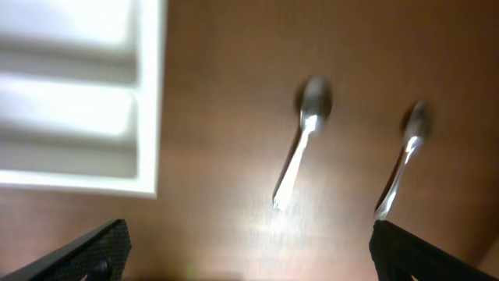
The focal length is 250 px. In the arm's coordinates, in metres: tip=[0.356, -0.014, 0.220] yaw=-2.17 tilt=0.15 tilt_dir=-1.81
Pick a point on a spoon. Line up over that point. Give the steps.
Spoon: at (316, 101)
Spot straight below the gripper: (221, 99)
Error right in the image ≈ 0.119 m
Error up in the image ≈ -0.004 m
Image right, in the arm's axes = (cos(yaw), sin(yaw)) = (cos(-2.17), sin(-2.17)) = (-0.564, -0.826)
Image up, in the arm's axes = (-sin(yaw), cos(yaw)) = (0.826, -0.564)
Move = error right × image right + error up × image up = 0.119 × (-0.564, -0.826) + (-0.004) × (0.826, -0.564) = (-0.070, -0.096) m
Goal = tip + move = (0.356, -0.014) + (-0.070, -0.096) = (0.286, -0.110) m
Distance to move = √((-0.070)² + (-0.096)²) = 0.119 m
Already lined up (within 0.02 m)? 0.119 ≥ 0.02, so no
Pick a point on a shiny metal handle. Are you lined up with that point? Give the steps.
Shiny metal handle: at (284, 190)
Spot straight below the gripper: (221, 99)
Error right in the image ≈ 0.088 m
Error up in the image ≈ -0.135 m
Image right, in the arm's axes = (cos(yaw), sin(yaw)) = (cos(-2.17), sin(-2.17)) = (-0.564, -0.826)
Image up, in the arm's axes = (-sin(yaw), cos(yaw)) = (0.826, -0.564)
Move = error right × image right + error up × image up = 0.088 × (-0.564, -0.826) + (-0.135) × (0.826, -0.564) = (-0.161, 0.003) m
Goal = tip + move = (0.356, -0.014) + (-0.161, 0.003) = (0.195, -0.011) m
Distance to move = √((-0.161)² + 0.003²) = 0.161 m
Lined up (within 0.02 m)? 0.161 ≥ 0.02, so no
